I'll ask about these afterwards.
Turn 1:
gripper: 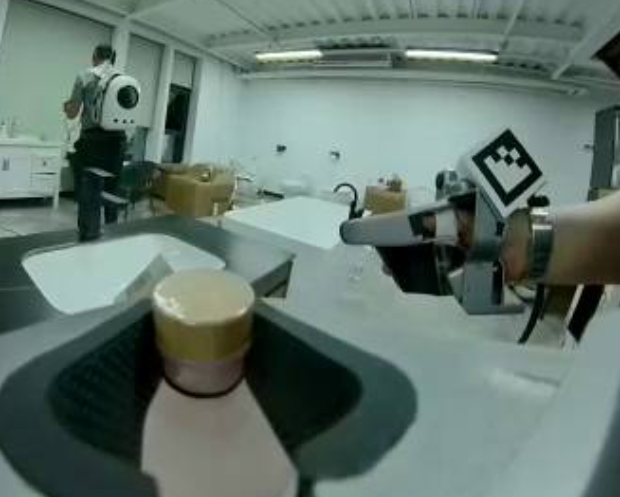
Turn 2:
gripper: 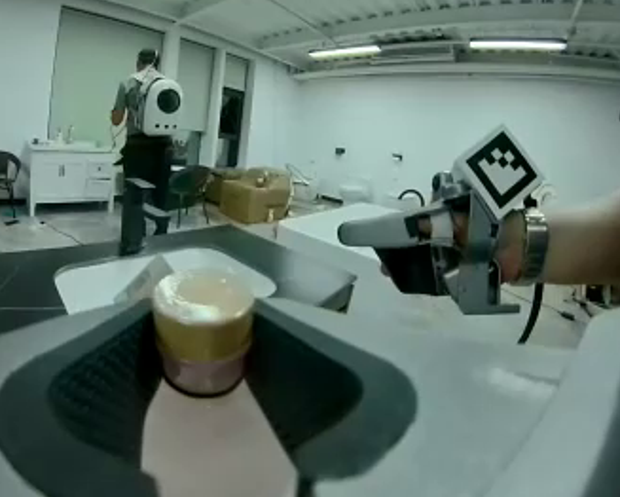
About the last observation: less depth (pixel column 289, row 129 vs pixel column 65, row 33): pixel column 65, row 33
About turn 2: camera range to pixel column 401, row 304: 2.0 meters
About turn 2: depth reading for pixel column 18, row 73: 1.5 meters
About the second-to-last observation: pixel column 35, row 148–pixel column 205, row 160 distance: 3.2 meters
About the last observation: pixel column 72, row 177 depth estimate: 2.2 meters
